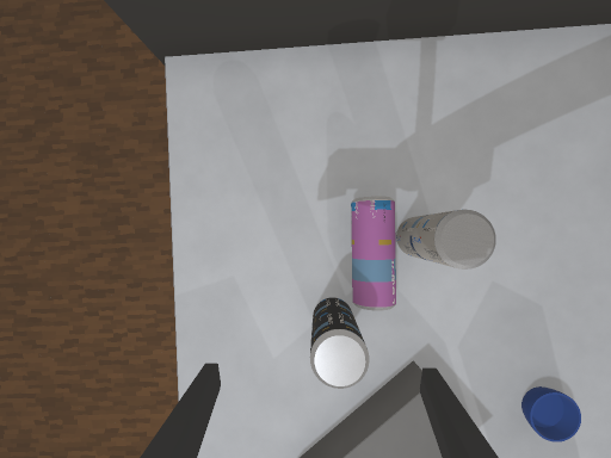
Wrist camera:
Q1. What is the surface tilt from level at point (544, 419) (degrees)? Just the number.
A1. 0

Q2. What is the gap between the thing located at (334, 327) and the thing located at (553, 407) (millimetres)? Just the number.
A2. 236

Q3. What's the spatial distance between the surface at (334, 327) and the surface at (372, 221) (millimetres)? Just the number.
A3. 132

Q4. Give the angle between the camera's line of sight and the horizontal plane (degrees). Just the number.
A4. 87

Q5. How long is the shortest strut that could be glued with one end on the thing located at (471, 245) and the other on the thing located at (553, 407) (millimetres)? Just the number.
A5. 215

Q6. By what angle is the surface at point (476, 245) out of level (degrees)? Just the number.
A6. 0

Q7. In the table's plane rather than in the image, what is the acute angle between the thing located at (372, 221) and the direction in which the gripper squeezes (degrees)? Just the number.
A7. 89

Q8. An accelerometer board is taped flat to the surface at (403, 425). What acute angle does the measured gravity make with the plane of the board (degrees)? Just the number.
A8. 90

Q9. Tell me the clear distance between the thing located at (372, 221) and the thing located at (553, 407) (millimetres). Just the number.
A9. 208

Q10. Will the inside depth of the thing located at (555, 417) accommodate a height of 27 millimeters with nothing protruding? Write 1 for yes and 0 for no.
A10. 0

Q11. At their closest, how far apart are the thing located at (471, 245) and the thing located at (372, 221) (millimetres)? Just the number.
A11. 8

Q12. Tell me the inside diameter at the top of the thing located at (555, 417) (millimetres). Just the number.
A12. 55

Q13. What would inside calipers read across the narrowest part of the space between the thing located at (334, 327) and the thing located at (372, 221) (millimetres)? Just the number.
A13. 8

